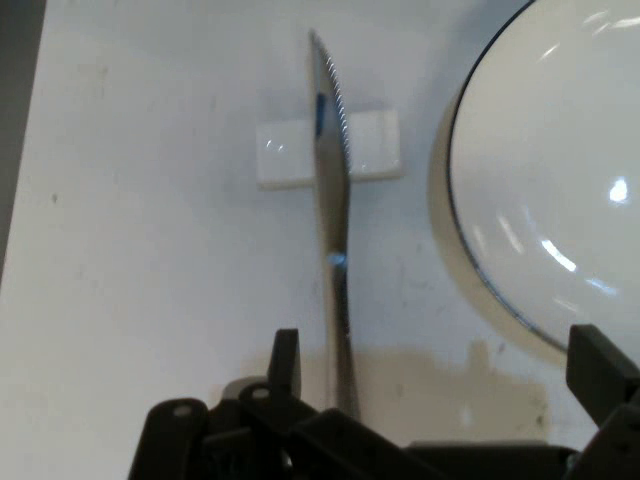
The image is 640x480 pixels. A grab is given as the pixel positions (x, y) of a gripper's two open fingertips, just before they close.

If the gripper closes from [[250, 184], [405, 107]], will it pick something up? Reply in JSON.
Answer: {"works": true}

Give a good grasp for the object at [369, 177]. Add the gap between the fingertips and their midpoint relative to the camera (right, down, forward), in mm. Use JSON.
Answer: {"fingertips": [[250, 139], [417, 162]], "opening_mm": 89, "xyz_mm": [6, -46, 312]}

